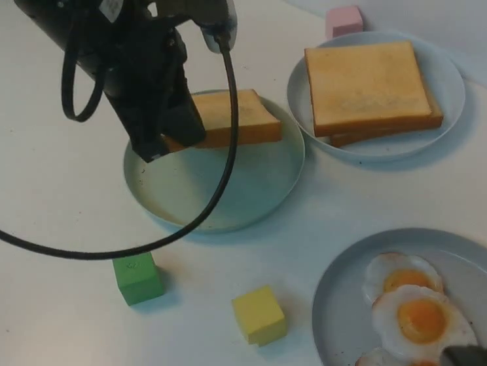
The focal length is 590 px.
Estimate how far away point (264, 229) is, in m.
0.573
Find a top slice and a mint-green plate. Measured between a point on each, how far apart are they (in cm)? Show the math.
Top slice: pixel (364, 77), depth: about 61.7 cm
Mint-green plate: pixel (173, 182), depth: about 60.7 cm
Gap in the image plane: about 22.6 cm
Depth gap = 61.7 - 60.7 = 1.0 cm
Distance = sqrt(gap in the image plane^2 + depth gap^2) = sqrt(22.6^2 + 1.0^2) = 22.6 cm
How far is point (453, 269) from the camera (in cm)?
52.7
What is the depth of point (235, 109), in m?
0.526
